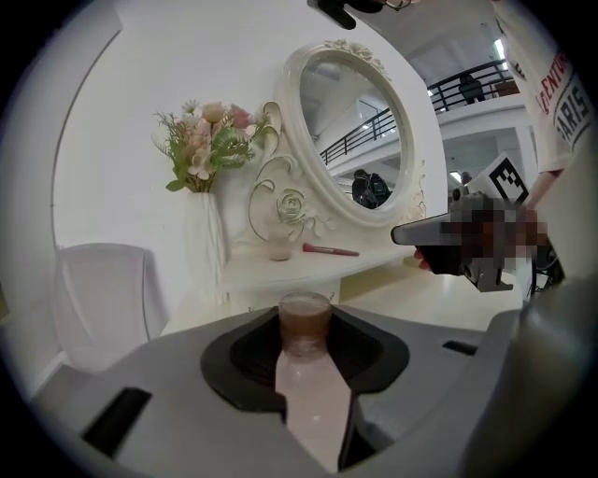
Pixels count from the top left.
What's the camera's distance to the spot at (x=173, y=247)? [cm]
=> 23.0 centimetres
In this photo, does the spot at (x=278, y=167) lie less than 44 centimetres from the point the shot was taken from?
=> yes
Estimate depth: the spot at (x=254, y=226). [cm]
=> 26.4 centimetres
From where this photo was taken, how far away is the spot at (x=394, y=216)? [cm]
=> 39.6 centimetres
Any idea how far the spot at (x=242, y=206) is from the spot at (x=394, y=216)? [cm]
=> 43.1 centimetres
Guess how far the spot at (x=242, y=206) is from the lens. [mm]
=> 257 millimetres
